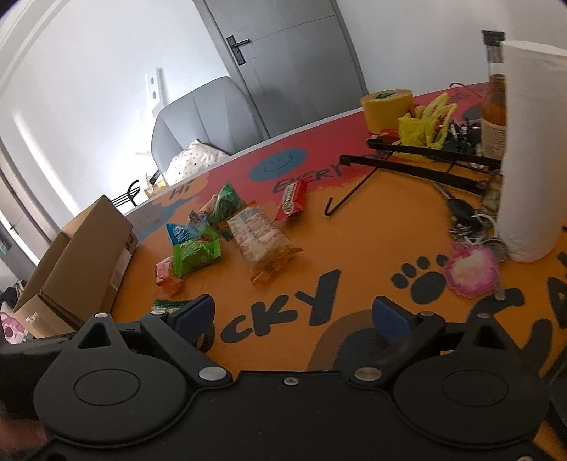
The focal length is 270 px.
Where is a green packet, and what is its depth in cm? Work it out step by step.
Location: (191, 255)
Endpoints: (187, 240), (203, 266)
Span in the image = √((203 − 187)² + (266 − 240)²) = 31 px
Real span ≈ 3.2 cm
Depth = focal length × real span ÷ span in the image = 270 × 3.2 ÷ 31 = 27.9 cm
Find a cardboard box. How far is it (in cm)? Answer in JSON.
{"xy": [75, 281], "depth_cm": 22.9}
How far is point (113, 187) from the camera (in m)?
2.011
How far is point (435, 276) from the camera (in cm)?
16.7
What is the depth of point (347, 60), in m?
1.531
